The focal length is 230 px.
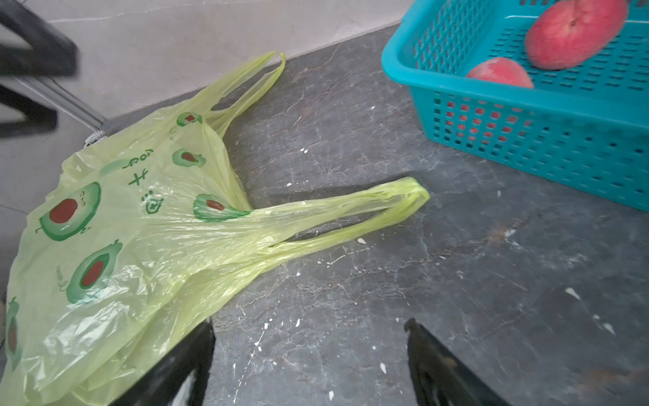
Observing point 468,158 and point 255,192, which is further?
point 255,192

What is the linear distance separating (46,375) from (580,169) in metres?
0.43

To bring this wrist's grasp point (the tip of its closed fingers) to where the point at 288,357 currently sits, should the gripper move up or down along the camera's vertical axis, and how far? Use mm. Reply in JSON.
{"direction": "down", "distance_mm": 89}

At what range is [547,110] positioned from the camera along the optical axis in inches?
5.04

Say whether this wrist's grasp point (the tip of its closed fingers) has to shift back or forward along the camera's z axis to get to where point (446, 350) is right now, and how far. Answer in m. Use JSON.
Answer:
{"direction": "back", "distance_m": 0.021}

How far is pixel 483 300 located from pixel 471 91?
0.15m

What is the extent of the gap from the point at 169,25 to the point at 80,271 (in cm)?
45.0

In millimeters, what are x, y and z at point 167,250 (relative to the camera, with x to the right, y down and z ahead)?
(-128, 38, 200)

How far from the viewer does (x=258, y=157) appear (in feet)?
1.14

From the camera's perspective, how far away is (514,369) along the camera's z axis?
6.49 inches

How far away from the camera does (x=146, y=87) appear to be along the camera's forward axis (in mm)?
565

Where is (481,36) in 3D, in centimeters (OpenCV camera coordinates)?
(20.9, -19.3, 28.1)

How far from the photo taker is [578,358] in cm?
15.6

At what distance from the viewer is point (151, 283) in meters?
0.19

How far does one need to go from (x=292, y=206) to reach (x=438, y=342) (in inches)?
5.86

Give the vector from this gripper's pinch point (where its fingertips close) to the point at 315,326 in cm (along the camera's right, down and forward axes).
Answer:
(0.2, 6.2, 12.7)

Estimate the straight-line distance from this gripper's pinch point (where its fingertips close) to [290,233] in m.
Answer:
0.12

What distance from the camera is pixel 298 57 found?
419 mm

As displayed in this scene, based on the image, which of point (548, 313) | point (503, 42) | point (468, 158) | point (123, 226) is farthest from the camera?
point (503, 42)

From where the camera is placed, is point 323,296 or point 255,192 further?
point 255,192

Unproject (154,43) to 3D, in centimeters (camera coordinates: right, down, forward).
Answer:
(-32.6, -30.8, 46.9)

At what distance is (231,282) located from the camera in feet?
0.80

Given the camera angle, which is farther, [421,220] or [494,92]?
[421,220]

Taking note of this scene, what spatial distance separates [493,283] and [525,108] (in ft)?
0.42

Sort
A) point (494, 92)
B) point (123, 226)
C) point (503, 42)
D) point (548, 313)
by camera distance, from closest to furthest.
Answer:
point (494, 92)
point (548, 313)
point (123, 226)
point (503, 42)

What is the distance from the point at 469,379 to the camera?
0.207 feet

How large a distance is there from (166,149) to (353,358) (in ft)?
0.90
